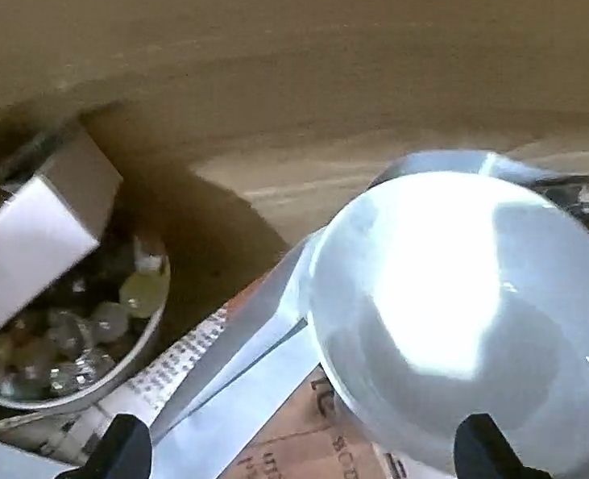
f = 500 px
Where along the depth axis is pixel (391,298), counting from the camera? 22.9 cm
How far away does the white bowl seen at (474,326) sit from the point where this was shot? 22.5 cm
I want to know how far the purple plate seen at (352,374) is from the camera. not in frame
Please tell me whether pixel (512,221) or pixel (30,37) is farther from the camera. pixel (512,221)
